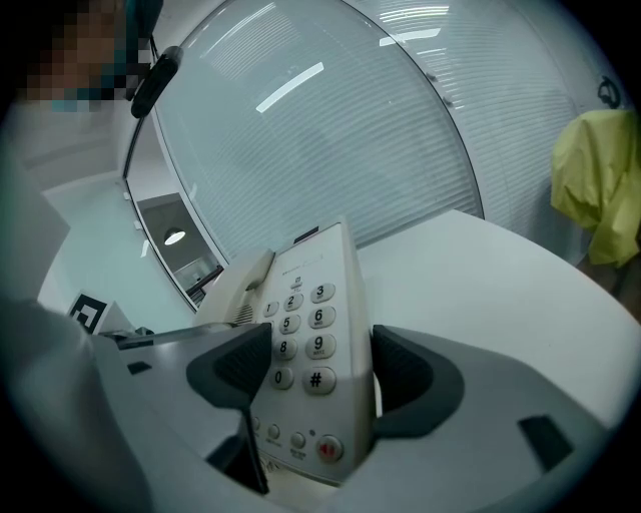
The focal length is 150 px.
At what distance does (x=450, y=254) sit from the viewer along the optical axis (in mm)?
245

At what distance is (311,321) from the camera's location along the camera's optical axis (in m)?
0.09

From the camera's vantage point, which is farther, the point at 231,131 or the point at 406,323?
the point at 231,131

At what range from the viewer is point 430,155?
1.112 ft

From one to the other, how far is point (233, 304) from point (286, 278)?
0.162 feet

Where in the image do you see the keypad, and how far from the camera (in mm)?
[305,336], 87 mm

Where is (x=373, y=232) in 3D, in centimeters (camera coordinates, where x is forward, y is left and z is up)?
(48.1, -17.2, 6.8)

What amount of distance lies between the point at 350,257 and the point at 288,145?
485 millimetres

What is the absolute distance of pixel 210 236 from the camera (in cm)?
62.8

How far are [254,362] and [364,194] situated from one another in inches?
18.60

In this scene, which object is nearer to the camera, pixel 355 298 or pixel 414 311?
pixel 355 298

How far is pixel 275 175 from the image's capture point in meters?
0.47

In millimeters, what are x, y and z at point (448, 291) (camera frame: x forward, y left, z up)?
(189, -196, -58)

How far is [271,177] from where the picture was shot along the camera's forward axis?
47.8 centimetres

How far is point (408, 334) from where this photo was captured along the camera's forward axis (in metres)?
0.07

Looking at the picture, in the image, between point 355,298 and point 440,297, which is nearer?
point 355,298

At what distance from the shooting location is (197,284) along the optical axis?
1.39 meters

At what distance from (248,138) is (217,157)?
169 mm
